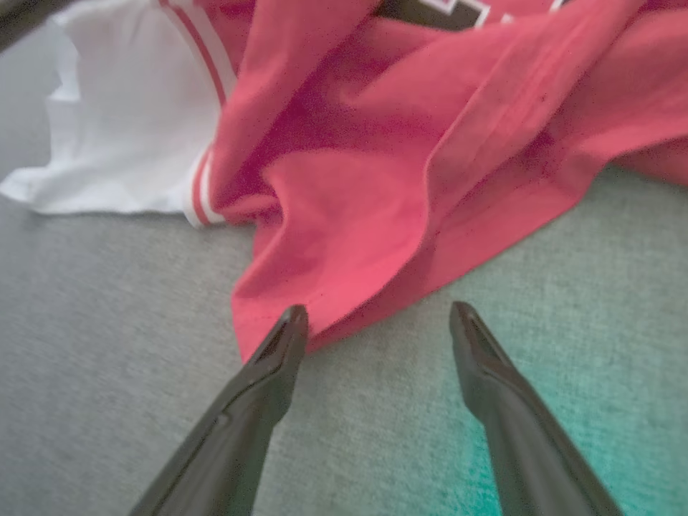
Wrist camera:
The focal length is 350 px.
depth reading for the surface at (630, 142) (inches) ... 4.2
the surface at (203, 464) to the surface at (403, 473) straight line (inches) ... 2.3
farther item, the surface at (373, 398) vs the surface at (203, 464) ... surface at (373, 398)
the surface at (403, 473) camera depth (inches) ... 3.7
